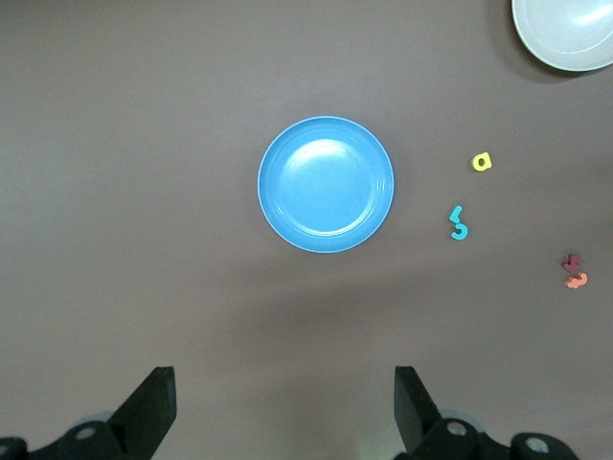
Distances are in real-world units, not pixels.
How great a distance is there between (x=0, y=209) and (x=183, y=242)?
29.4cm

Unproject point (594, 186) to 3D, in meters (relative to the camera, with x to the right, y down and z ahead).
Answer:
(0.426, -0.072, 0.550)

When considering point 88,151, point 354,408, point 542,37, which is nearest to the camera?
point 542,37

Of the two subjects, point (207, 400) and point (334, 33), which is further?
point (207, 400)

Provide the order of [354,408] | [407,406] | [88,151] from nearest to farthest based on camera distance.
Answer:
[407,406] → [88,151] → [354,408]

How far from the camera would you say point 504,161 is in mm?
549

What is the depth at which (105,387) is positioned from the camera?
63.5 cm

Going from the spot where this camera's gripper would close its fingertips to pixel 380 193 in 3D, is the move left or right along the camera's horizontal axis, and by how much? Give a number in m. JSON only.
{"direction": "right", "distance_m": 0.115}

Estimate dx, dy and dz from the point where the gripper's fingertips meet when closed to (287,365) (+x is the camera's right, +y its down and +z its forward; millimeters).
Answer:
(-26, 157, 454)

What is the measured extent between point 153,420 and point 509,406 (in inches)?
26.35

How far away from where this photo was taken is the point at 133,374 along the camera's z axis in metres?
0.628

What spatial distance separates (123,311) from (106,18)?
1.457 feet

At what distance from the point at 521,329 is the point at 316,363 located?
0.337m

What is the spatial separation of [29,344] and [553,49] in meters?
0.934

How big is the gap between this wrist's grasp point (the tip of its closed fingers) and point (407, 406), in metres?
0.057

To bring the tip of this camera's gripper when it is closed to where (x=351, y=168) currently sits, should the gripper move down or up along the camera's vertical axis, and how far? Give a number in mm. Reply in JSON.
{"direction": "up", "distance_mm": 160}

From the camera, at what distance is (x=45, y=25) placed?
1.738 ft

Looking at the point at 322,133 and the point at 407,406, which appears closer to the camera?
the point at 407,406

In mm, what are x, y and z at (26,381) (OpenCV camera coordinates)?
(-489, 255, 636)

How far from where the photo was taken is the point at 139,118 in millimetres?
550

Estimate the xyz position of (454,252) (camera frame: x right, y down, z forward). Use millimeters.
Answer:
(225, 28, 575)

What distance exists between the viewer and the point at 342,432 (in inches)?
25.14

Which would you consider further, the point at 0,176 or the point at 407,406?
the point at 0,176

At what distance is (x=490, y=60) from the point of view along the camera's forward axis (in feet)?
1.716

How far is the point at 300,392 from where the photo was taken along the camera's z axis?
2.055 ft

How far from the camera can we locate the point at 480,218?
0.565m

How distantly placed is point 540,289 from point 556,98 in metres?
0.289
